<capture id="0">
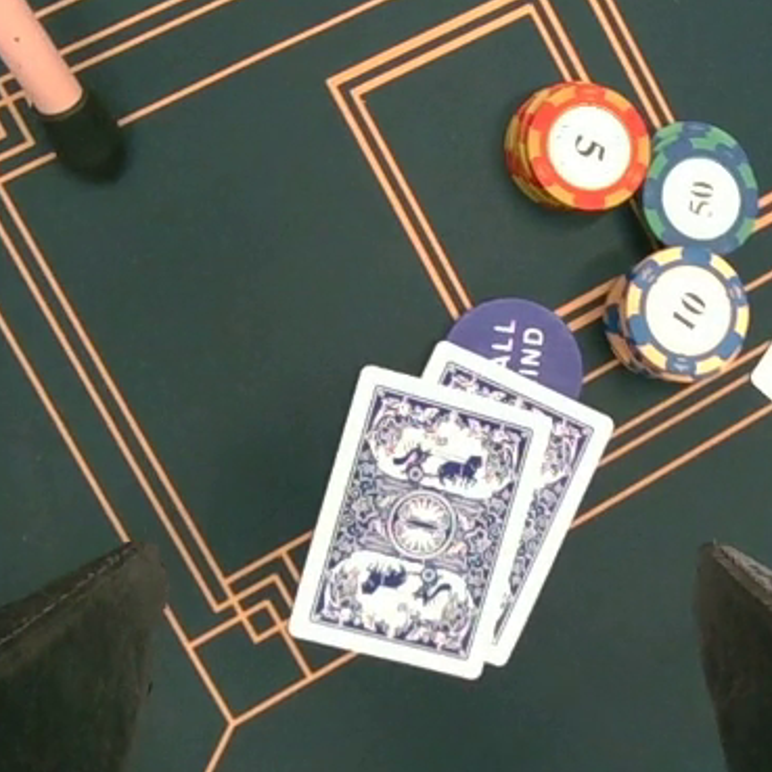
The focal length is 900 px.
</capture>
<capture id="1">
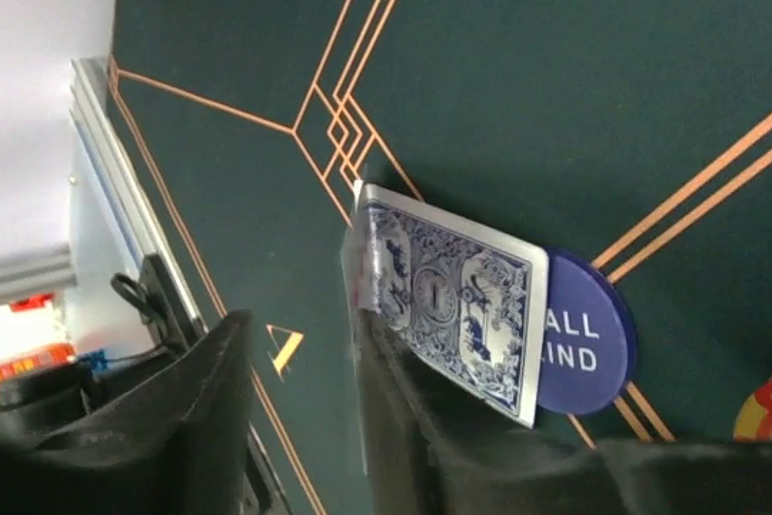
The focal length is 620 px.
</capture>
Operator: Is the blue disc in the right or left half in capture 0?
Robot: right
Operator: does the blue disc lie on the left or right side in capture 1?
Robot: right
